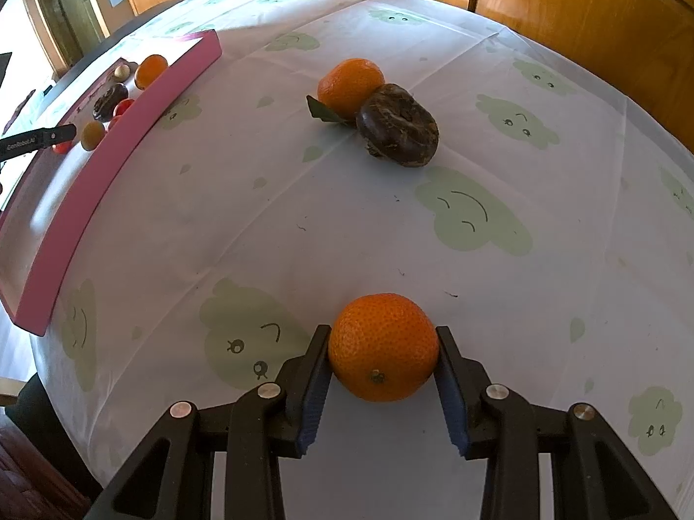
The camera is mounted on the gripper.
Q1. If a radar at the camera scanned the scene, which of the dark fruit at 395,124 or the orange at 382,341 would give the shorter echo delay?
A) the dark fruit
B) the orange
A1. B

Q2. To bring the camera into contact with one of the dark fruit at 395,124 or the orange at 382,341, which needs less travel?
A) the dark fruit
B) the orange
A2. B

